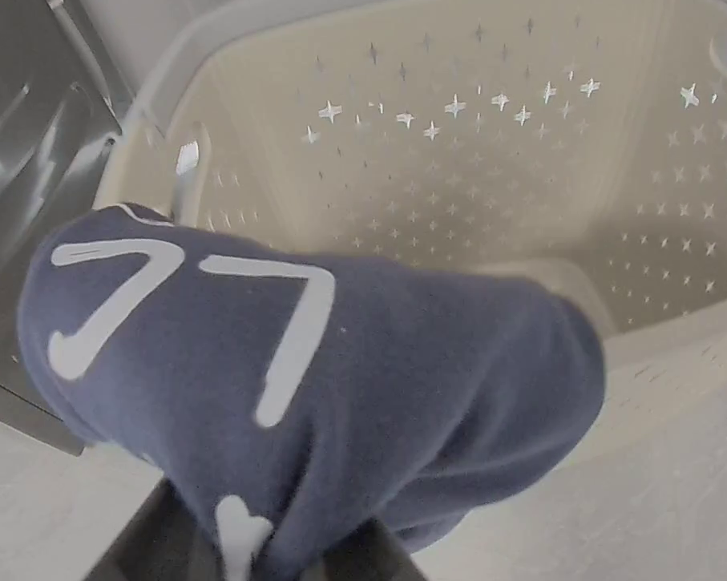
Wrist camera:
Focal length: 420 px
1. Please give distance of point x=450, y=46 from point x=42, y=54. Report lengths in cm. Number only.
40.1
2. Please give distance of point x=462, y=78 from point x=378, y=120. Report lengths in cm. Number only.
7.1
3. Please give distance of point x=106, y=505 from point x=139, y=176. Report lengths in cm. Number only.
42.1
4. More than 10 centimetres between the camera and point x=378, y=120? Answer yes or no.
Yes.
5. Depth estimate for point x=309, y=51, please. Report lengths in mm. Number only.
252
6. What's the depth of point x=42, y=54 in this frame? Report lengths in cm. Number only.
29.6
